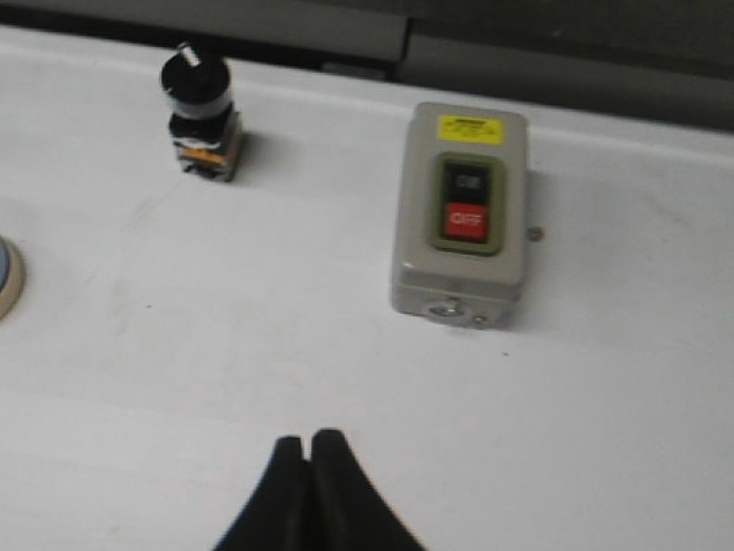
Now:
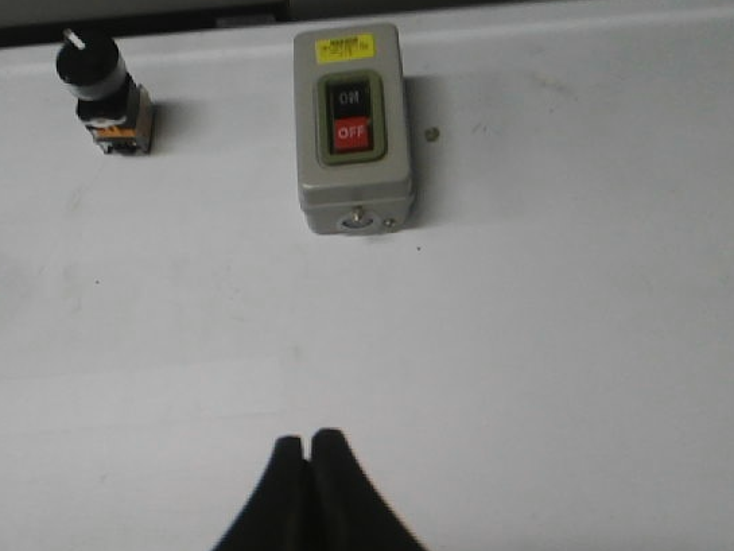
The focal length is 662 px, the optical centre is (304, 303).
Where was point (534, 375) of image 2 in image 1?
[608, 528]
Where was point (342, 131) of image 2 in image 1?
[456, 216]
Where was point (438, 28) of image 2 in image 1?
[557, 126]
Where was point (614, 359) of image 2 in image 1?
[698, 530]
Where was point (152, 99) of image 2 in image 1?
[244, 127]
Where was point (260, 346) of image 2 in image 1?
[311, 423]
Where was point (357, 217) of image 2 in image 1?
[452, 309]
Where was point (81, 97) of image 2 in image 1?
[177, 112]
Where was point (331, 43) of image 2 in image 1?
[456, 121]
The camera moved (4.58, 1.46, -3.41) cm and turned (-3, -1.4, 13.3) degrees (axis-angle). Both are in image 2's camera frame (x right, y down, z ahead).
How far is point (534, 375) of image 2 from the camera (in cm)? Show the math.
In image 1: (608, 528)
Lens distortion: small
Corrected for the turn = (608, 528) rotated by (3, 1.4, -13.3) degrees = (663, 416)
Disparity in x = 663 - 534 = 129 px
Pixels from centre = 663 - 304 = 359 px
Depth = (focal length * move right - pixels from centre * move ahead) / disparity = (662 * 4.58 - 359 * (-3.41)) / 129 = (3031.96 - (-1224.19)) / 129 = 4256.15 / 129 = 33.0 cm
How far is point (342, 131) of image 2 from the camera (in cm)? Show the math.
In image 1: (456, 216)
Lens distortion: small
Corrected for the turn = (456, 216) rotated by (3, 1.4, -13.3) degrees = (446, 145)
Disparity in x = 446 - 342 = 104 px
Pixels from centre = 446 - 304 = 142 px
Depth = (focal length * move right - pixels from centre * move ahead) / disparity = (662 * 4.58 - 142 * (-3.41)) / 104 = (3031.96 - (-484.22)) / 104 = 3516.18 / 104 = 33.8 cm
